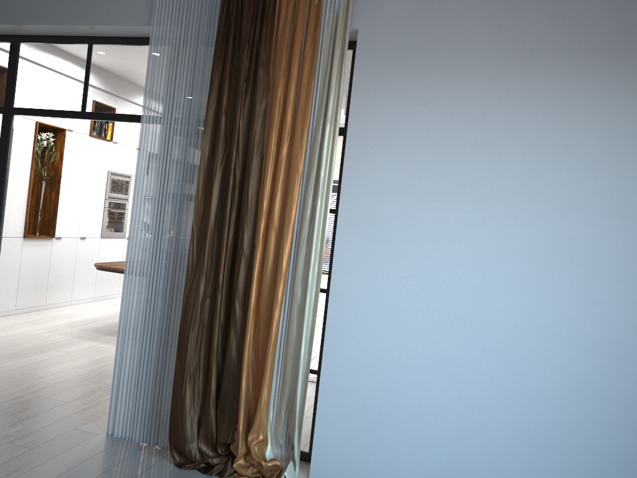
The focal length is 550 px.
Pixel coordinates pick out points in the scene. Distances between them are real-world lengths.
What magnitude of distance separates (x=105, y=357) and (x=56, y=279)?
255 centimetres

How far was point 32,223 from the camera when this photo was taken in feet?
23.9

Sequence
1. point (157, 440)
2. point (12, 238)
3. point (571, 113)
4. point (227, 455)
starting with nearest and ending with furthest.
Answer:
point (571, 113)
point (227, 455)
point (157, 440)
point (12, 238)

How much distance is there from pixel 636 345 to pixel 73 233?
22.8 feet

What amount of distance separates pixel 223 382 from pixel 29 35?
301 centimetres

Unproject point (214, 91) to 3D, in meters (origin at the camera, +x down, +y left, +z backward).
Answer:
(-0.81, 0.64, -3.37)

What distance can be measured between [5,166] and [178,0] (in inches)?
74.8

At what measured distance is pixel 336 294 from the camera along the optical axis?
10.8ft

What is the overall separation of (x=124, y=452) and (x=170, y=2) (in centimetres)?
285

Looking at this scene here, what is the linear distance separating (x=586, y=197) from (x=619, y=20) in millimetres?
951

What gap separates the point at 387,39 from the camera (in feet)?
10.6

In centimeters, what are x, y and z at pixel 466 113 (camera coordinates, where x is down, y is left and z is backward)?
(-63, -84, -311)

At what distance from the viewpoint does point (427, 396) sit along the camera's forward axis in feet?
10.3

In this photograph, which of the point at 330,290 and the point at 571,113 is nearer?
the point at 571,113

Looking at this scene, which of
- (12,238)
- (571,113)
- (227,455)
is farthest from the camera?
(12,238)

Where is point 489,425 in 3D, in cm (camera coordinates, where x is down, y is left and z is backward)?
(110, -94, -304)

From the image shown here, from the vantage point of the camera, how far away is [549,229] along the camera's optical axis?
2.98m

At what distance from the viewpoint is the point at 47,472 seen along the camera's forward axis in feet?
9.95

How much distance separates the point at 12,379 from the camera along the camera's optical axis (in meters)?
4.46

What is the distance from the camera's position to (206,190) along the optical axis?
3345 millimetres

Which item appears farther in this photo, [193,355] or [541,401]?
[193,355]

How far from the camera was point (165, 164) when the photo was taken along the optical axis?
3.57m

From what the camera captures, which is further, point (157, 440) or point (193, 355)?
point (157, 440)
